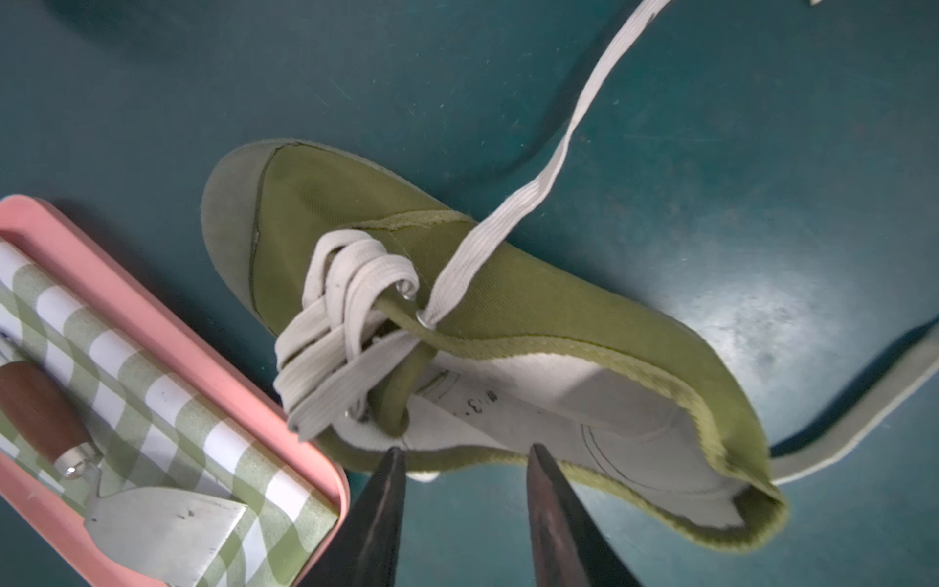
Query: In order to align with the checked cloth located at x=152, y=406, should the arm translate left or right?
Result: left
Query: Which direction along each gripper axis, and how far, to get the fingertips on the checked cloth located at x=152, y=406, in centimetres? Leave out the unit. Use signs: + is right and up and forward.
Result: (-20.0, -7.2, 9.1)
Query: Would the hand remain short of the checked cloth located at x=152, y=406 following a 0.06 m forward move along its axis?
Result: yes
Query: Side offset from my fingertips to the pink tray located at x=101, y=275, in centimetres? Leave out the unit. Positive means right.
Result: -23.8
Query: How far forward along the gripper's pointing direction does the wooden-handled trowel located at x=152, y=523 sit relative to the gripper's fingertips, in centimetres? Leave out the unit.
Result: 6.2
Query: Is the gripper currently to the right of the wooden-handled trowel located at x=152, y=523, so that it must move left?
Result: yes
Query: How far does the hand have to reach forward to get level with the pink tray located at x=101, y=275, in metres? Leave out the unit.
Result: 0.131
